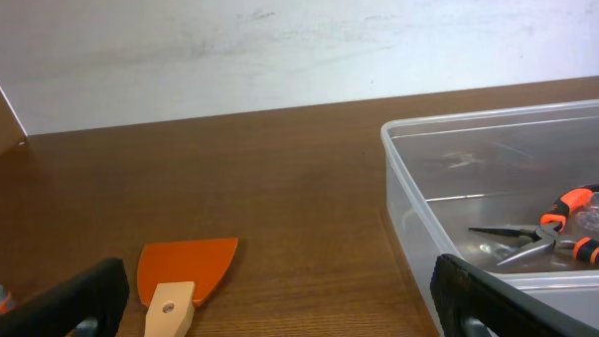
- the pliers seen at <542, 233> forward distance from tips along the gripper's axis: 155 millimeters
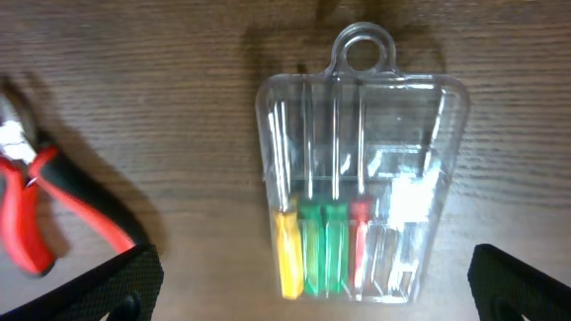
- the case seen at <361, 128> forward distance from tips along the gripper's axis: 51 millimeters
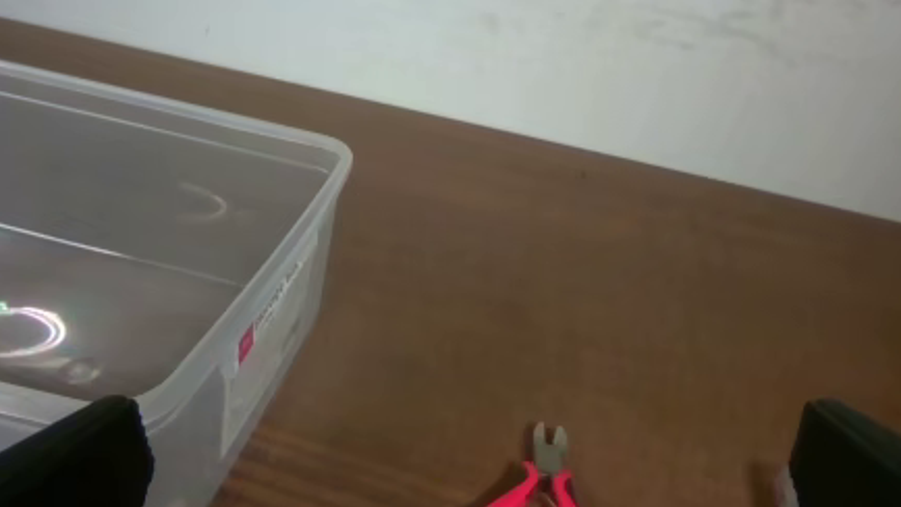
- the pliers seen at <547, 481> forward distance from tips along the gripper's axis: 142 millimeters
